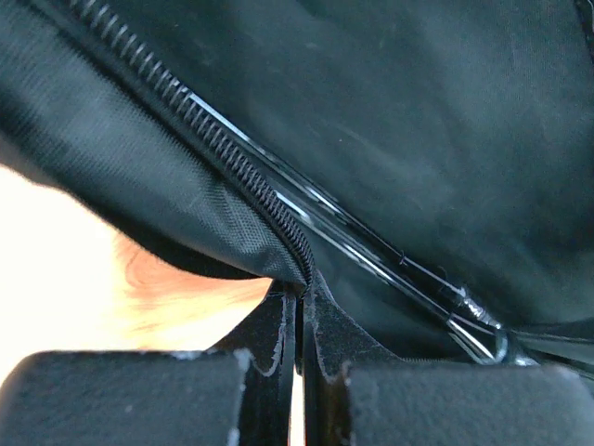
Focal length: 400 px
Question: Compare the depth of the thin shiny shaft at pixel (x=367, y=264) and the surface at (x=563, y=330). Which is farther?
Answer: The thin shiny shaft at pixel (x=367, y=264)

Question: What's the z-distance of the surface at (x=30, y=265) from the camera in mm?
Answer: Around 184 millimeters

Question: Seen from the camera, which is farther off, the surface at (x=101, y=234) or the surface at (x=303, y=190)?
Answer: The surface at (x=303, y=190)

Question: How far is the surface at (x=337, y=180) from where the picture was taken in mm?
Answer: Around 240 millimeters

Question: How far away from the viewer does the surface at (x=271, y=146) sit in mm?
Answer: Around 226 millimeters

